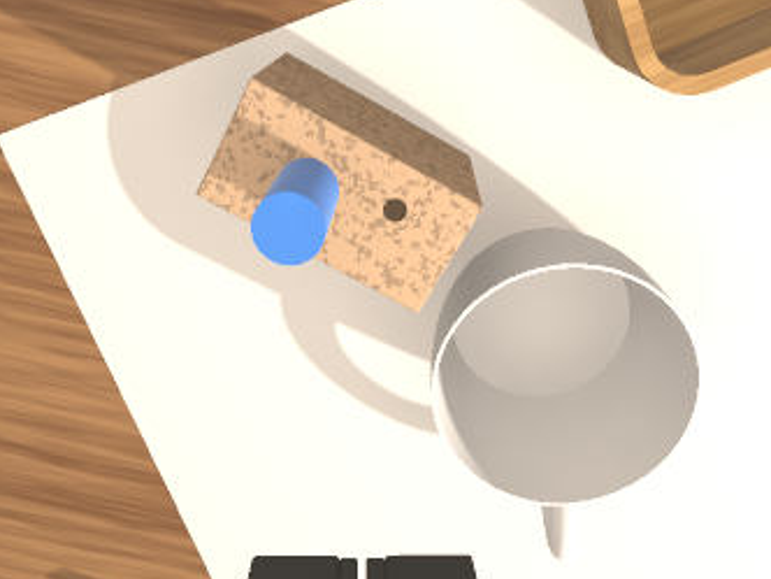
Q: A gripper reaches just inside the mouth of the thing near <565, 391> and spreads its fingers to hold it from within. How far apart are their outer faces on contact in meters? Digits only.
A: 0.077
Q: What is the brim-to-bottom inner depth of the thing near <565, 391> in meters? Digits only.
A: 0.063
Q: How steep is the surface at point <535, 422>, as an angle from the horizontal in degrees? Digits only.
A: 79
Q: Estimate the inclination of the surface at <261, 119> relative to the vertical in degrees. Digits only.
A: 90
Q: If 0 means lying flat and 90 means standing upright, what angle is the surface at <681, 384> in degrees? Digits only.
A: 89
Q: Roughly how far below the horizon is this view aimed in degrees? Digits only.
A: 71
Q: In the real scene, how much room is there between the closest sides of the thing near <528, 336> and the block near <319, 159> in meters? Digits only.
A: 0.012
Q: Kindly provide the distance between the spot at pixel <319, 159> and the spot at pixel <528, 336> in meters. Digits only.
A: 0.124
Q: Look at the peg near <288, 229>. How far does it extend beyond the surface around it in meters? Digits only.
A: 0.040
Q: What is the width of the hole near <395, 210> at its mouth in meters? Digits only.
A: 0.007
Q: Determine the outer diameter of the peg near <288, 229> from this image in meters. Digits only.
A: 0.017
